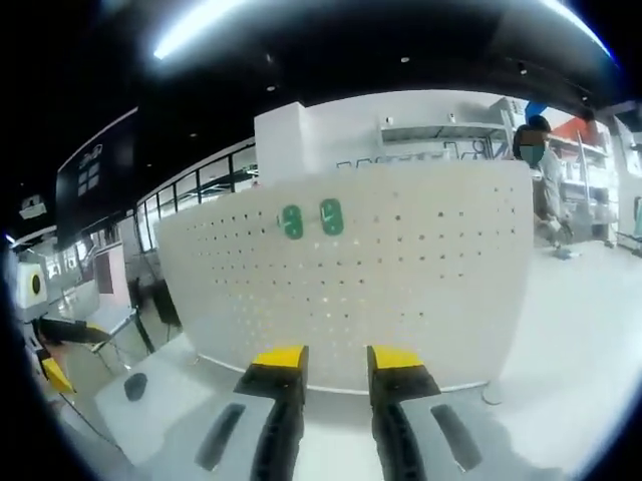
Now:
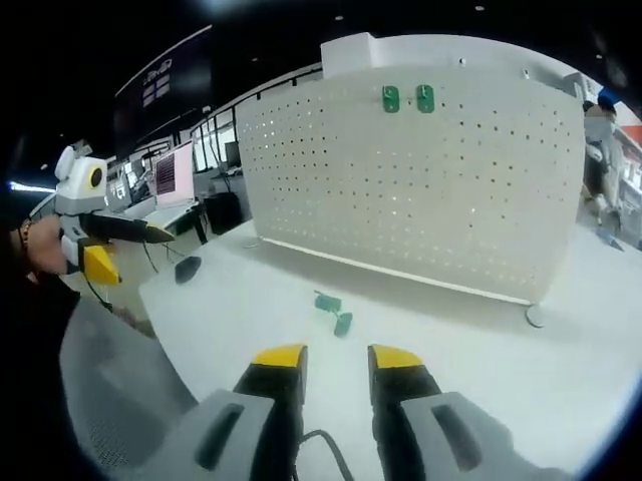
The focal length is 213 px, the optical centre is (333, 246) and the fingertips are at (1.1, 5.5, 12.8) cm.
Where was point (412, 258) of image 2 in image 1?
[357, 359]
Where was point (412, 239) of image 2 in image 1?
[354, 340]
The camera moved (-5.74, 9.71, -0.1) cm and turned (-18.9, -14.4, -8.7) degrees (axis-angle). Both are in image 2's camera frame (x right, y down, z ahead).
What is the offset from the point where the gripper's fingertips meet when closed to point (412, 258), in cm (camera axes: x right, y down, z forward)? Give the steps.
Match in image 1: (357, 359)
Lens distortion: too large to triangulate
Depth by eye ≈ 36.0 cm
Right of the camera ≈ 14.0 cm
Down from the camera ≈ 2.1 cm
From the fingertips = (right, down, depth) - fingertips = (14.0, 2.1, 36.0) - (1.1, 5.5, 12.8) = (12.9, -3.4, 23.2) cm
Would closing now pinch that exact spot? no
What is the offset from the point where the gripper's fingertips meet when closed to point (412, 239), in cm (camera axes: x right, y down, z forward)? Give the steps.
Match in image 1: (354, 340)
Lens distortion: too large to triangulate
Depth by eye ≈ 34.5 cm
Right of the camera ≈ 13.4 cm
Down from the camera ≈ -1.1 cm
From the fingertips = (right, down, depth) - fingertips = (13.4, -1.1, 34.5) - (1.1, 5.5, 12.8) = (12.3, -6.6, 21.7) cm
Would closing now pinch that exact spot? no
